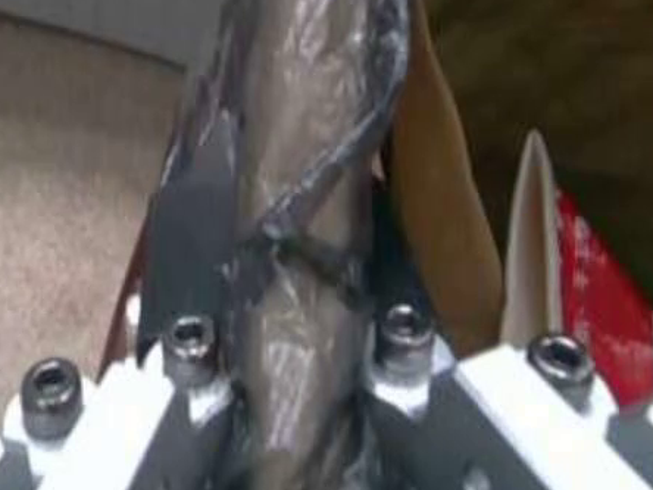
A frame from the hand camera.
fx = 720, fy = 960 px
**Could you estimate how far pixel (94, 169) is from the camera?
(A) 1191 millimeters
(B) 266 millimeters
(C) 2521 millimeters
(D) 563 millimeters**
D

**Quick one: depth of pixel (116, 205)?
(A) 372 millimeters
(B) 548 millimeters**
B

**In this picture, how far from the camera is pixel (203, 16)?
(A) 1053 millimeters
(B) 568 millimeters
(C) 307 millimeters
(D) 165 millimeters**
B

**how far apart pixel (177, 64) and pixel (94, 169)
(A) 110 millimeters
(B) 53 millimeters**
A

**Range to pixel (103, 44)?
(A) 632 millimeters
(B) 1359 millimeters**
A

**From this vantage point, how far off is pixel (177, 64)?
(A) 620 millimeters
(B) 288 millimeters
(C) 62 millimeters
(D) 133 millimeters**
A

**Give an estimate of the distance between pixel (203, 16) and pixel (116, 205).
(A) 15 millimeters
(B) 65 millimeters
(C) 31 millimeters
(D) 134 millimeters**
D

